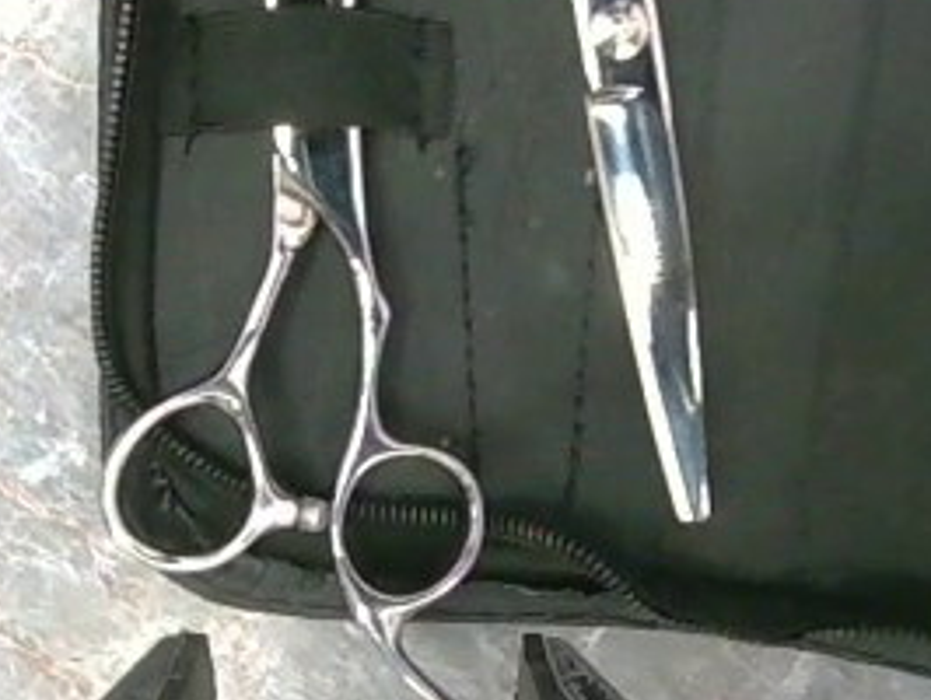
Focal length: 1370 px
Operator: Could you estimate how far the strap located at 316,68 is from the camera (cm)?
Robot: 19.2 cm
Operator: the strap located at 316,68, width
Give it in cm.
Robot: 1.6 cm
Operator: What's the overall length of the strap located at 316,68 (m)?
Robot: 0.040 m
